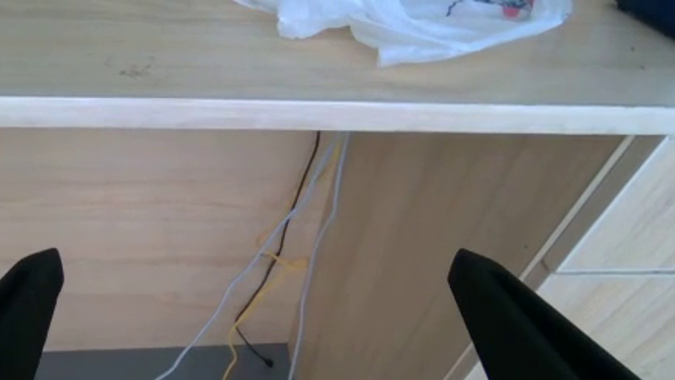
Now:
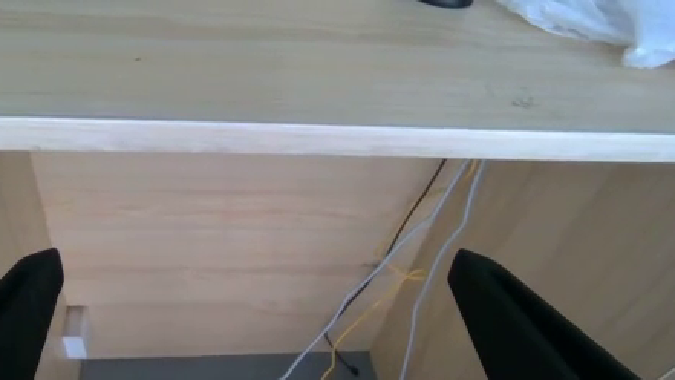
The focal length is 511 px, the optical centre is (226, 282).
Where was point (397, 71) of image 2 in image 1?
[2, 43]
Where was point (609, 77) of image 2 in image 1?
[238, 45]
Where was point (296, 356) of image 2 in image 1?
[211, 348]
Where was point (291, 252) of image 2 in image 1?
[182, 242]
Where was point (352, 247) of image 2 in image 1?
[244, 237]
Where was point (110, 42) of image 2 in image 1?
out of view
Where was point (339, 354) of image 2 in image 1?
[255, 347]
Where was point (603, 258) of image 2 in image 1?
[422, 241]
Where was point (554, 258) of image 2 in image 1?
[393, 242]
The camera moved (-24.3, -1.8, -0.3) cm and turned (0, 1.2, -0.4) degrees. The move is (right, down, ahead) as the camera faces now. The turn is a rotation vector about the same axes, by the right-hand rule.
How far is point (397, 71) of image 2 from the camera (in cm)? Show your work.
Match in image 1: (2, 43)
Lens distortion: small
With the camera's turn undone = (2, 43) rotated by (0, -1.2, 0.4) degrees = (-9, 39)
Shift in x = -9 - 397 = -406 px
Pixels from centre = -9 - 226 = -235 px
Depth = (focal length * move right - pixels from centre * move ahead) / shift = (511 * (-24.3) - (-235) * (-0.3)) / (-406) = (-12417.3 - 70.5) / (-406) = -12487.8 / (-406) = 30.8 cm
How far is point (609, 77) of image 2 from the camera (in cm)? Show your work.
Match in image 1: (238, 45)
Lens distortion: small
With the camera's turn undone = (238, 45) rotated by (0, -1.2, 0.4) degrees = (229, 45)
Shift in x = 229 - 609 = -380 px
Pixels from centre = 229 - 226 = 3 px
Depth = (focal length * move right - pixels from centre * move ahead) / shift = (511 * (-24.3) - 3 * (-0.3)) / (-380) = (-12417.3 - (-0.9)) / (-380) = -12416.4 / (-380) = 32.7 cm
